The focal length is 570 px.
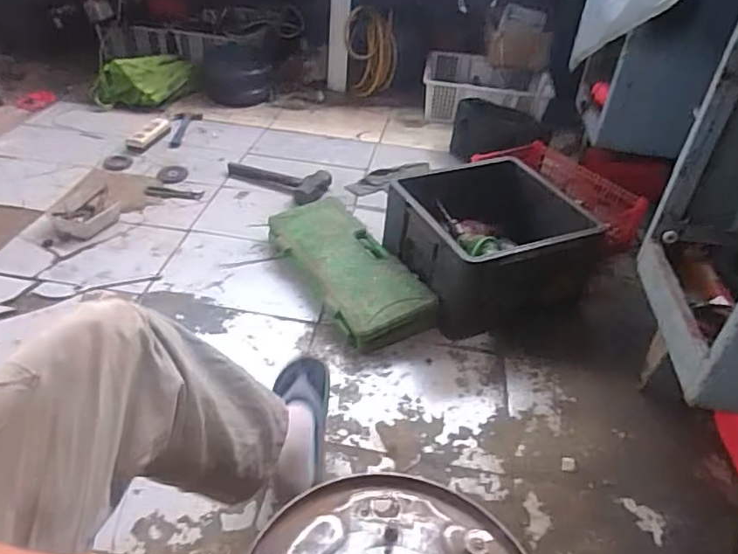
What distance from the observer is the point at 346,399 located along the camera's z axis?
3.584ft

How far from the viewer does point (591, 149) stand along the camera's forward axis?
1.84 meters

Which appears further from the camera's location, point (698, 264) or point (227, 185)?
point (227, 185)

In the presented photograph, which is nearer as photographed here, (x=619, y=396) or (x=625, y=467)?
(x=625, y=467)

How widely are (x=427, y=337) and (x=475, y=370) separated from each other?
0.12 metres

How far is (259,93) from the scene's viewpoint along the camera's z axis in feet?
7.26

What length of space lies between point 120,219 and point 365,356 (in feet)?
2.65

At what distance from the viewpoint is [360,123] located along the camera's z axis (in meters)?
2.23

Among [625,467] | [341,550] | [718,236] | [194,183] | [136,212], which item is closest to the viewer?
[341,550]

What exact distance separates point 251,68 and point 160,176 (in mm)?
736

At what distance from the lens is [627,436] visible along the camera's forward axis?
1083 millimetres

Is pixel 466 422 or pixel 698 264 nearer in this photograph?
pixel 466 422

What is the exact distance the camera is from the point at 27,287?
4.107 feet

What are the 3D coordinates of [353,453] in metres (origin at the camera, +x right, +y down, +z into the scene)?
(-0.028, 0.310, 1.001)

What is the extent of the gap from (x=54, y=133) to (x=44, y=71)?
521 mm

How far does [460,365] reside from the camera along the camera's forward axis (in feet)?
3.94

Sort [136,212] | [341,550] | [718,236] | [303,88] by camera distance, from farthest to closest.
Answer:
[303,88]
[136,212]
[718,236]
[341,550]

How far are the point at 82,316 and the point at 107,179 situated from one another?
1320 mm

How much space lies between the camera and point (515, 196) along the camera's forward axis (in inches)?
54.85

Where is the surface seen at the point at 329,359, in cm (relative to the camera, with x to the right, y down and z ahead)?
(-8.2, 17.0, 117.3)

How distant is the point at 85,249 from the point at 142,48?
1.49m

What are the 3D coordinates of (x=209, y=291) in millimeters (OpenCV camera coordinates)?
(-370, 33, 1308)

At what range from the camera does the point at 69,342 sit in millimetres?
496
